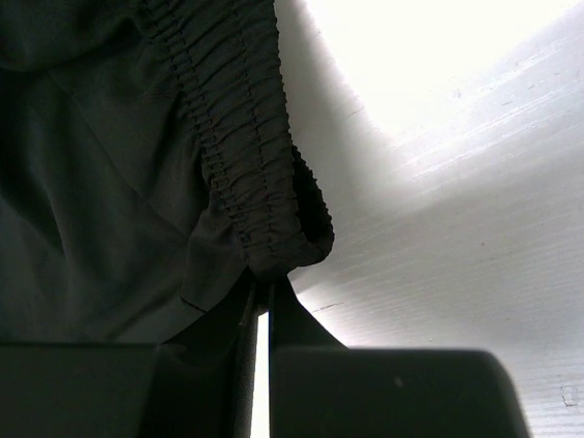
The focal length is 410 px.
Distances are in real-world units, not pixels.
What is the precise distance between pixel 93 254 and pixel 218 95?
0.353ft

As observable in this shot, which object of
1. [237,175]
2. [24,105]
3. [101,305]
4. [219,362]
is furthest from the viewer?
[101,305]

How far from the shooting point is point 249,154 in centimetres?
13.1

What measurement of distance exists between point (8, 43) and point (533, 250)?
192 mm

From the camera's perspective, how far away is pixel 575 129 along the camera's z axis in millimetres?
102

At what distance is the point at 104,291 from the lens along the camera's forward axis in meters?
0.199

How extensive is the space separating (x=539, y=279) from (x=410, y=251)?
0.129 feet

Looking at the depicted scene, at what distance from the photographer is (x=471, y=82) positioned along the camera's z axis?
107mm

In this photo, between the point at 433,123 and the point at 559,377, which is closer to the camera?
the point at 433,123

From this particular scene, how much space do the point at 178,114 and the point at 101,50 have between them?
36 mm

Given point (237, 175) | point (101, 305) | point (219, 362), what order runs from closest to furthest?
point (219, 362) → point (237, 175) → point (101, 305)

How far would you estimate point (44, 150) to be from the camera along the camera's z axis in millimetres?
170

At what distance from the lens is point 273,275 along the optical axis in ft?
0.428

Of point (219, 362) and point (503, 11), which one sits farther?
point (503, 11)

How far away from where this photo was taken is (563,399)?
14.3 centimetres

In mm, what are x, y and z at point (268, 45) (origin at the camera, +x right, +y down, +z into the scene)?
(-7, -51, 120)

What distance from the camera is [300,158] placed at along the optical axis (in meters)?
0.134

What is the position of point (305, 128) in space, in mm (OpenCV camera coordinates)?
(4, -30, 134)

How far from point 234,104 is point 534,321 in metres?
0.121

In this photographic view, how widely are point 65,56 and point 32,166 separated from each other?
63 mm

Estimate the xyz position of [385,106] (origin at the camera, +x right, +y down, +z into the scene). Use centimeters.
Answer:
(2.7, -3.3, 12.0)

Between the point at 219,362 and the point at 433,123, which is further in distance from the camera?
the point at 433,123

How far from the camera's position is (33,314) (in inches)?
9.68
